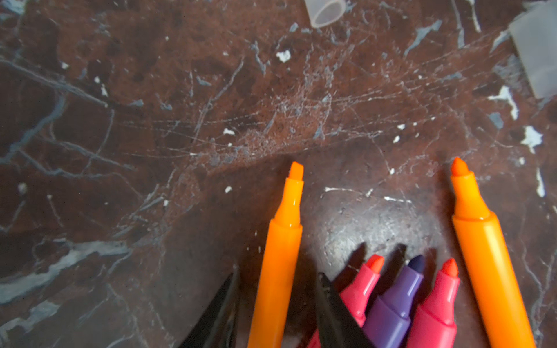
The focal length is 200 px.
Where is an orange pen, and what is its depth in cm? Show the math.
Pixel: (285, 227)
Edge pixels: (264, 253), (296, 259)
Size in the image = sqrt((296 - 264)**2 + (259 - 253)**2) = 33 px
Real size ~ 1.5 cm
Distance = focal length * real size / size in the image = 200 * 1.5 / 33 = 9.1 cm
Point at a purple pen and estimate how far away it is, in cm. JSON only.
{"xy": [387, 323], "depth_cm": 8.8}
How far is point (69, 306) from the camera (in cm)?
9.7
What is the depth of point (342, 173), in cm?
9.5
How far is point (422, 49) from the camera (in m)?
0.092
